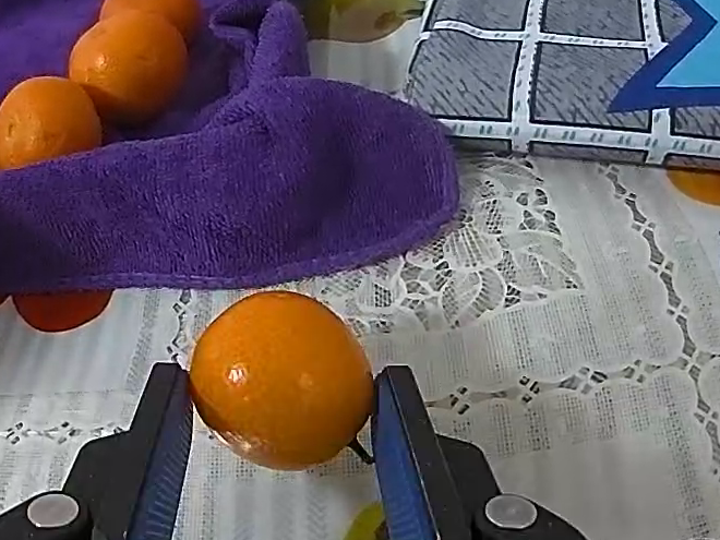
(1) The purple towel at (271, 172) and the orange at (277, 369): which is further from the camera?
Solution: purple towel
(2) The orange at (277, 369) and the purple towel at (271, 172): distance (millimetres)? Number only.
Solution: 65
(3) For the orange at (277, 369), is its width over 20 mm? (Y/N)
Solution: Y
